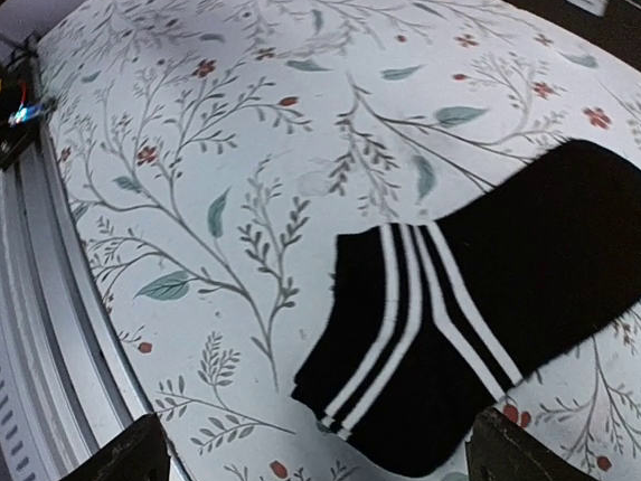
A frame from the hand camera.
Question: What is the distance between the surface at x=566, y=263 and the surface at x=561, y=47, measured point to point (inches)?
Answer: 6.1 inches

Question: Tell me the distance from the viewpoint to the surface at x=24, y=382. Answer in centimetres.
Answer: 17.4 centimetres

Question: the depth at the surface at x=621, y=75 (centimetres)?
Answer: 17.5 centimetres

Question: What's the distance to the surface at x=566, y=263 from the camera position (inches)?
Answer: 5.4 inches

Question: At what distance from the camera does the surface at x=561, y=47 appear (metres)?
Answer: 0.191 metres

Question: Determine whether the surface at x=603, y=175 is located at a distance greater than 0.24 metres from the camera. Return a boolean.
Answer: False

